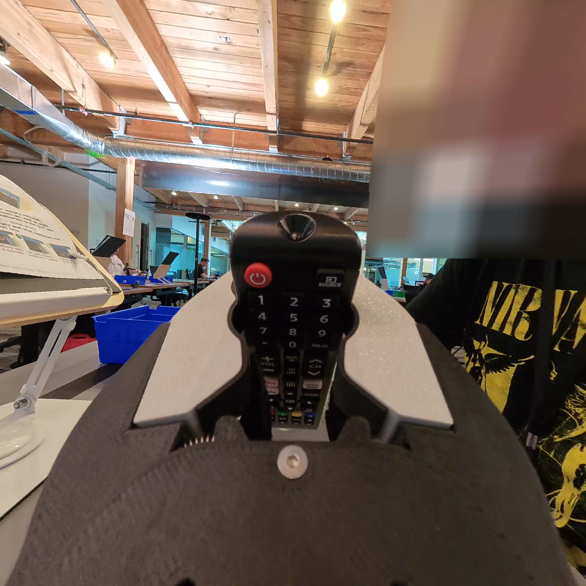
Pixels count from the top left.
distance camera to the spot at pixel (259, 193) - 4.4 meters
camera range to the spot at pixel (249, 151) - 4.0 meters
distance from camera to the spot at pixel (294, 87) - 3.2 meters
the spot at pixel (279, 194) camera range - 4.4 meters
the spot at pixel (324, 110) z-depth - 3.6 meters
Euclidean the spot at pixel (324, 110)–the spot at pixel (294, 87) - 0.6 meters
